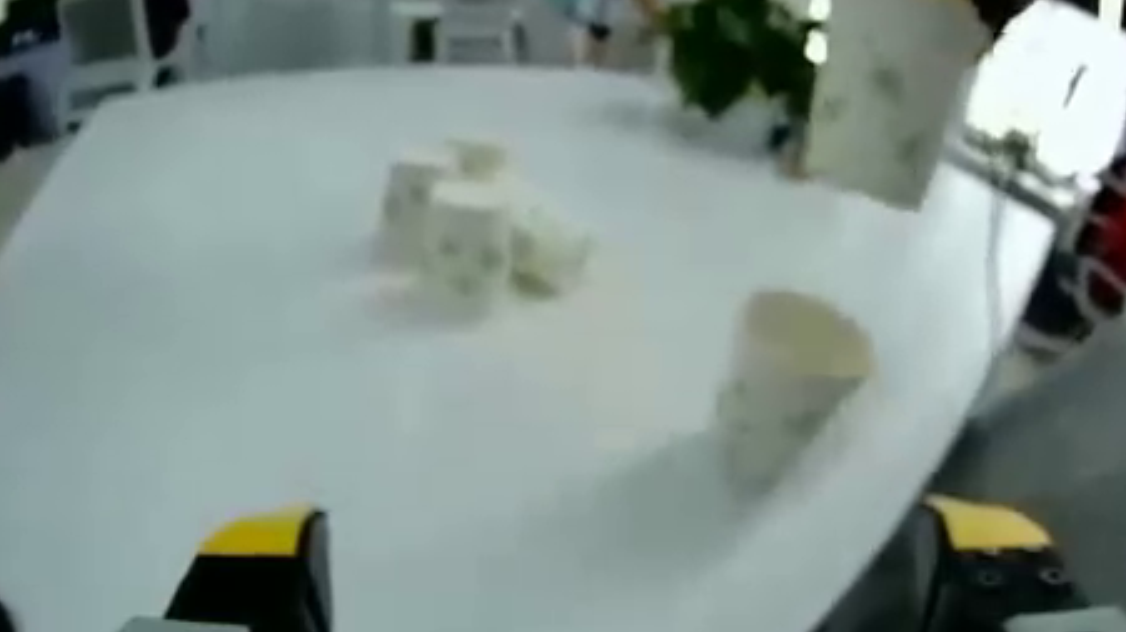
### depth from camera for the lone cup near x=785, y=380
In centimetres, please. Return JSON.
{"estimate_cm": 22.1}

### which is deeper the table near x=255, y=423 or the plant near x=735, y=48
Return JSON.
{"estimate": "plant"}

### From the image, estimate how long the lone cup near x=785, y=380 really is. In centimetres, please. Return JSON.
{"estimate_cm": 9.1}

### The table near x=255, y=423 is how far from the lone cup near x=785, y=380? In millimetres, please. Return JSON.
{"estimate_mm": 265}

